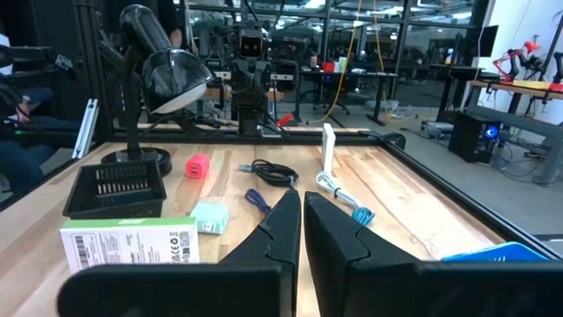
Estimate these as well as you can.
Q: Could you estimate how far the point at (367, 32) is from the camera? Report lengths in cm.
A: 435.2 centimetres
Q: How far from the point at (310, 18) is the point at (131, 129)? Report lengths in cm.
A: 422.2 centimetres
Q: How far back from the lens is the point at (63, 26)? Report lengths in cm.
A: 240.6 centimetres
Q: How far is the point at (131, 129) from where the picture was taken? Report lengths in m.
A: 0.553 metres
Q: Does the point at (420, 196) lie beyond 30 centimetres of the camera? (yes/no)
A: yes
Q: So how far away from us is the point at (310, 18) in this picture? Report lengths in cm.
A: 420.7 centimetres
